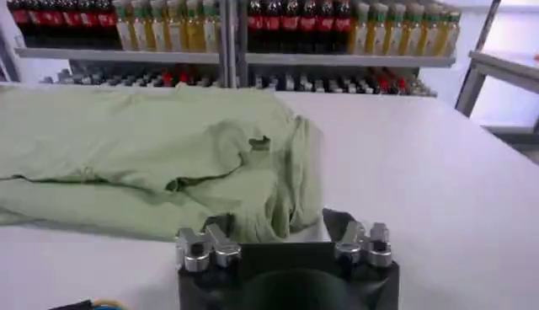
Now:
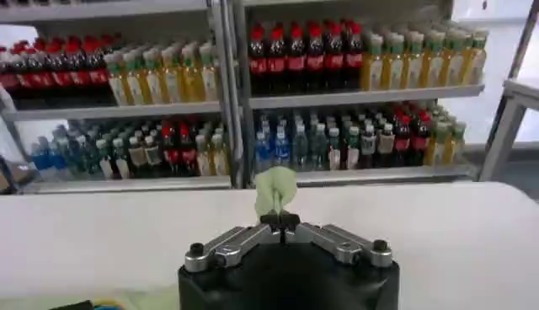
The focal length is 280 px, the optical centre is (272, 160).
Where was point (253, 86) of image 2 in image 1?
[249, 42]
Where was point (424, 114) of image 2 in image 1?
[403, 81]
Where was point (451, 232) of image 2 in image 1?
[383, 115]
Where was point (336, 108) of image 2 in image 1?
[324, 71]
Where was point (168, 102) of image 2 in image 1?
[171, 50]
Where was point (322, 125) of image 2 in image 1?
[310, 85]
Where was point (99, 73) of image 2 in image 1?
[108, 17]
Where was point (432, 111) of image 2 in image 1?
[411, 83]
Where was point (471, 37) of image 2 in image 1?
[447, 13]
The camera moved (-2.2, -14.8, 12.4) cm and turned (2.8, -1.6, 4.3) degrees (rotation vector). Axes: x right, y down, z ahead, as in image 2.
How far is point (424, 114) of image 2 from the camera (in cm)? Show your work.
Match in image 1: (403, 81)
Lens distortion: small
With the camera's turn undone = (403, 81) rotated by (-2.8, 1.6, -4.3) degrees = (405, 85)
Shift in y = 85 - 114 = -29 px
Pixels from centre = 85 - 160 = -75 px
Depth = (focal length * move down - pixels from centre * move ahead) / shift = (280 * (-14.8) - (-75) * 12.4) / (-29) = (-4144 - (-930)) / (-29) = -3214 / (-29) = 110.8 cm
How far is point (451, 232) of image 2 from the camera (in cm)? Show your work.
Match in image 1: (383, 115)
Lens distortion: small
With the camera's turn undone = (383, 115) rotated by (-2.8, 1.6, -4.3) degrees = (388, 120)
Shift in y = 120 - 232 = -112 px
Pixels from centre = 120 - 160 = -40 px
Depth = (focal length * move down - pixels from centre * move ahead) / shift = (280 * (-14.8) - (-40) * 12.4) / (-112) = (-4144 - (-496)) / (-112) = -3648 / (-112) = 32.6 cm
